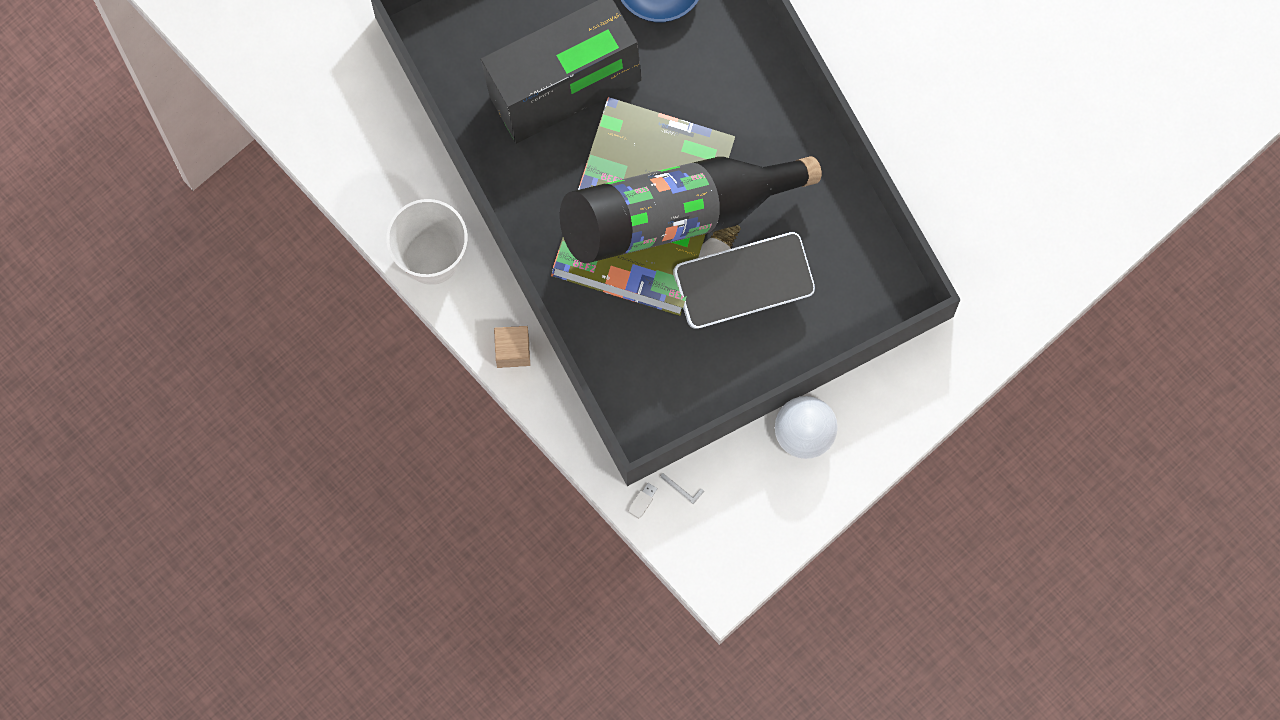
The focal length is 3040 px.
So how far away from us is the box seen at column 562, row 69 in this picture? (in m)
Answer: 3.25 m
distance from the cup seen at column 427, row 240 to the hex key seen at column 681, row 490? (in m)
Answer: 0.39 m
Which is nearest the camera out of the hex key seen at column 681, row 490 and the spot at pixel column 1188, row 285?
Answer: the hex key seen at column 681, row 490
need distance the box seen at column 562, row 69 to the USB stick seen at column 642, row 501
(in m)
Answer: 0.47 m
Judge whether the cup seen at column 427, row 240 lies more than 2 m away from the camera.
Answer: yes
